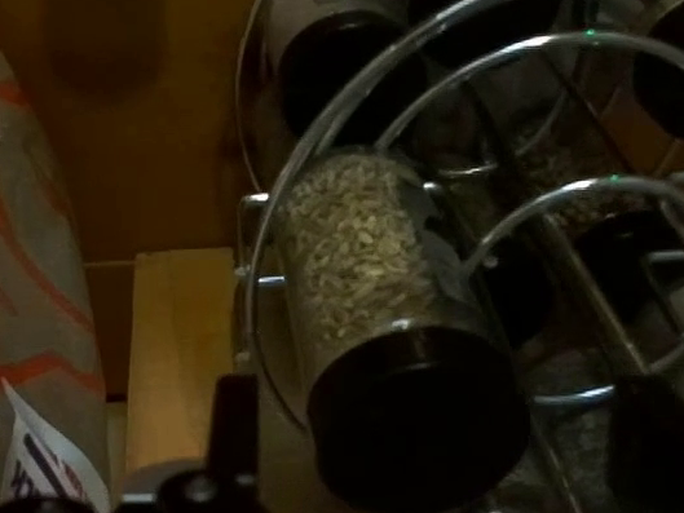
Give me the depth of the spot at (x=167, y=93). 0.386 meters
Which one is more in the foreground, the spot at (x=402, y=346) or the spot at (x=303, y=147)? the spot at (x=402, y=346)
What's the distance between the spot at (x=268, y=67) and the spot at (x=96, y=442)? 0.127 meters
What's the distance between the spot at (x=342, y=231) and the spot at (x=131, y=359)? 0.187 meters
Which object has the greater depth, the spot at (x=342, y=231) or the spot at (x=268, y=67)? the spot at (x=268, y=67)
What's the camera's distance to the spot at (x=96, y=442)? 0.272 meters
Tell me how far into the scene the spot at (x=131, y=359) sits, measured from the camera. 0.374 meters
